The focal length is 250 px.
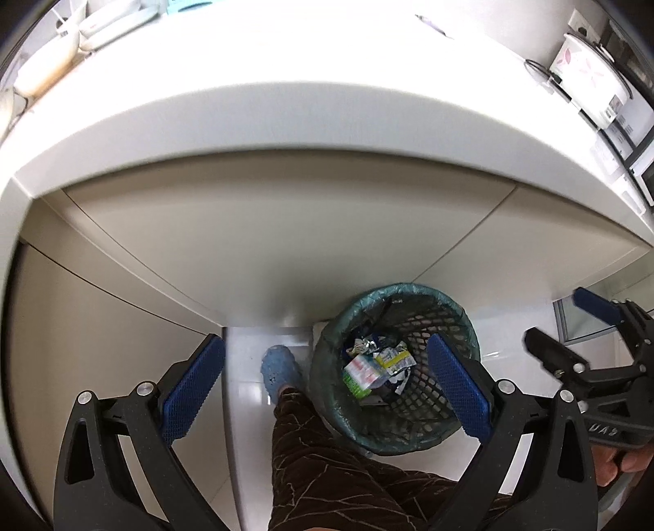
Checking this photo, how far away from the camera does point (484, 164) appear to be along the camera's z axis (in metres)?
0.118

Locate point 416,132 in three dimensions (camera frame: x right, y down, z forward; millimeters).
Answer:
(44, -66, 103)

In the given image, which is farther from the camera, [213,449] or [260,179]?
[213,449]

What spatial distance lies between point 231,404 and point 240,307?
483 millimetres

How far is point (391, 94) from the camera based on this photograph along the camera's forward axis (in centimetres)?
8.5

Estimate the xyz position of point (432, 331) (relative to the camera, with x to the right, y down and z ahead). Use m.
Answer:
(0.219, 0.128, 0.467)

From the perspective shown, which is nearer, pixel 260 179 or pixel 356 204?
pixel 260 179

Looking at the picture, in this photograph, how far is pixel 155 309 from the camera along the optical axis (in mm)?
364

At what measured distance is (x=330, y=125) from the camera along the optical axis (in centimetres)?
10.0

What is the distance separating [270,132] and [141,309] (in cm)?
36.8

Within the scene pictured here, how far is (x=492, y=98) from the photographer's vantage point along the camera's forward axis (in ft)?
0.317

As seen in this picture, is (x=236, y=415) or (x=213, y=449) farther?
(x=236, y=415)

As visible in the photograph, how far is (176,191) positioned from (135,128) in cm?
7.8

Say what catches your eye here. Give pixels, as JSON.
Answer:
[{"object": "flowered pot", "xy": [585, 70]}]

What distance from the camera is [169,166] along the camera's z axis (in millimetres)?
131

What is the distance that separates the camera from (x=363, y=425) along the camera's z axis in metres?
0.342

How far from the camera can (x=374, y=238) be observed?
0.249 m

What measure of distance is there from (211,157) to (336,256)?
0.592 feet
